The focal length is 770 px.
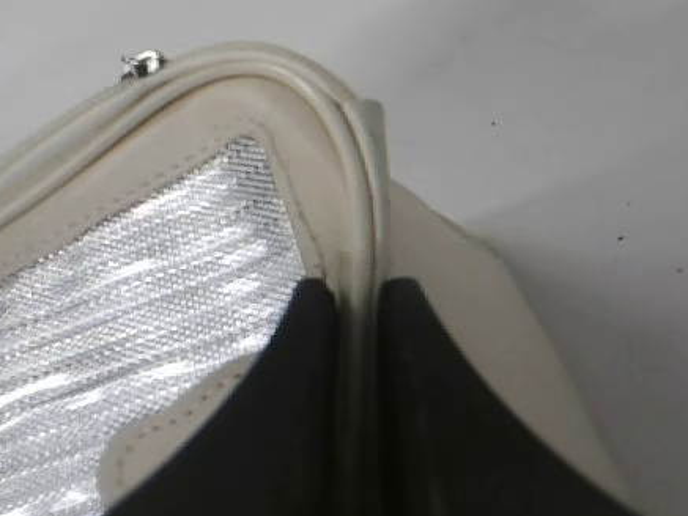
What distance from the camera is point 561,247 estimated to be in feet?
0.823

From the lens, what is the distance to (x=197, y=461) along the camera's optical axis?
7.6 centimetres

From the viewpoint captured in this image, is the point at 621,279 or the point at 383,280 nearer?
the point at 383,280

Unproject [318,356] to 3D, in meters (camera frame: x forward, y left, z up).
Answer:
(0.095, 0.003, -0.012)

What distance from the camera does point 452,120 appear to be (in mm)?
276

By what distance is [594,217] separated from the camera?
248 mm

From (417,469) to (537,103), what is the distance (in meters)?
0.211

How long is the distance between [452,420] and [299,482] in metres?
0.018

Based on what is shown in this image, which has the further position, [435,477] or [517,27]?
[517,27]

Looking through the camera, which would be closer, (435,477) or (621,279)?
(435,477)

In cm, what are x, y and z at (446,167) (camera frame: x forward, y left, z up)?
(27.3, -3.7, 3.2)

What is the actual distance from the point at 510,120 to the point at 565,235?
45 mm

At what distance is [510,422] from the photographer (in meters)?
0.082

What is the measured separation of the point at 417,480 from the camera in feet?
0.237

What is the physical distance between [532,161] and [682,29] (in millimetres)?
66

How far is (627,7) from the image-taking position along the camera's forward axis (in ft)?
0.845

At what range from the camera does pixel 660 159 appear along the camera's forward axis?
0.797 feet
